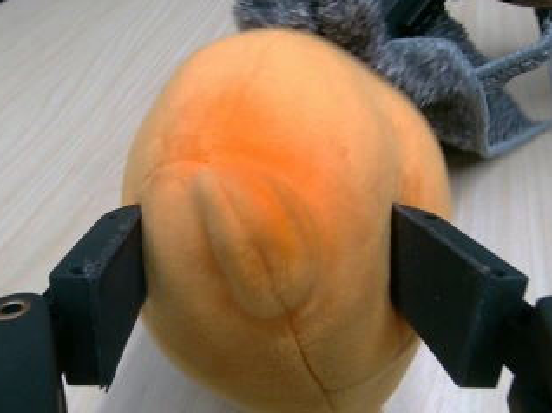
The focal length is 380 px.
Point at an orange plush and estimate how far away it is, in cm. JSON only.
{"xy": [282, 148], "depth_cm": 8.2}
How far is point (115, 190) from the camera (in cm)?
23.8
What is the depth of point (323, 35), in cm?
14.8
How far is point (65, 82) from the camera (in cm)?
33.8
